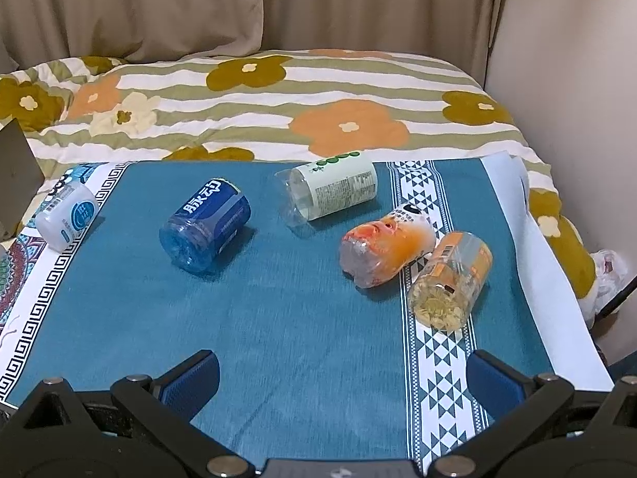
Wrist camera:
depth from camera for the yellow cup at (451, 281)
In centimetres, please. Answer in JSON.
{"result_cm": 31.8}
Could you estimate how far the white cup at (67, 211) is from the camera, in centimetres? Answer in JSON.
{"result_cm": 38.0}
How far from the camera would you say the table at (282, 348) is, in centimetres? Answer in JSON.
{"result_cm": 33.9}
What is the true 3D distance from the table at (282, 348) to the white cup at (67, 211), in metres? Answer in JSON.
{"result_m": 0.312}
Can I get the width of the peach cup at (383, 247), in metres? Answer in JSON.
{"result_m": 0.053}
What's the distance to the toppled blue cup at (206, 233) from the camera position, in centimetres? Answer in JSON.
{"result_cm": 35.9}
